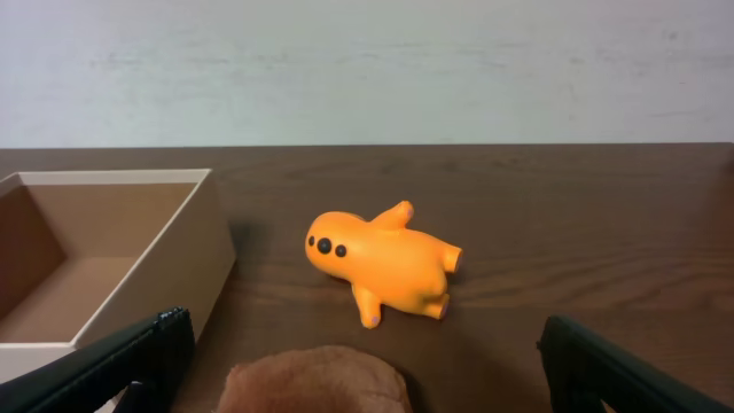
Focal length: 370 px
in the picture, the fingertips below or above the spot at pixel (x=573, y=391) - Above
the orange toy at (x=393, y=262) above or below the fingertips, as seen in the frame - Above
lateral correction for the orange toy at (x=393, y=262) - Right
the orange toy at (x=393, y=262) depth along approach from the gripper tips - 6.8 inches
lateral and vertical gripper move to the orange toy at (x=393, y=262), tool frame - 0.9 inches right, then 3.5 inches down
